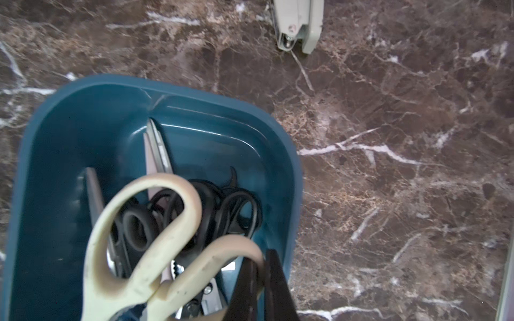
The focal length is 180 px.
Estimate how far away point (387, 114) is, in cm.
18.6
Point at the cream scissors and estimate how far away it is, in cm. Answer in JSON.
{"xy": [111, 293], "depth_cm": 9.9}
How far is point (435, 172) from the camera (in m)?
0.192
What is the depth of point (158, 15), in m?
0.166
